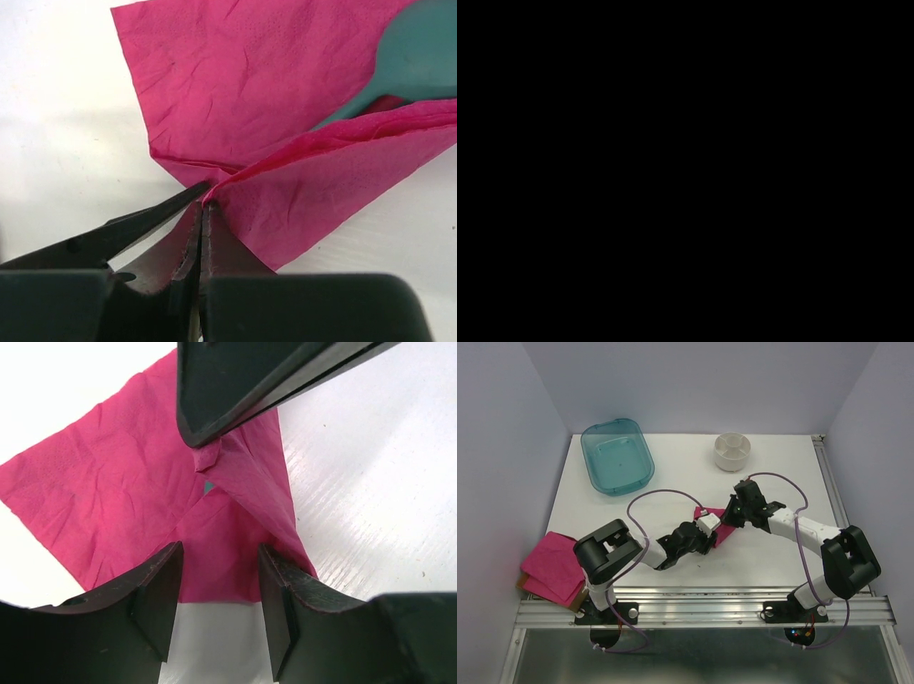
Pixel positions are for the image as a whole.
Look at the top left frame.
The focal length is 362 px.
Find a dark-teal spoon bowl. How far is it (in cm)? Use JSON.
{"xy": [445, 41], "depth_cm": 13.4}
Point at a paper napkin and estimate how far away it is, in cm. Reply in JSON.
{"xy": [271, 77], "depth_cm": 18.2}
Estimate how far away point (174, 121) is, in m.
0.224
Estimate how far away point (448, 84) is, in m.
0.139
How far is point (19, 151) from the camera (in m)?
0.342
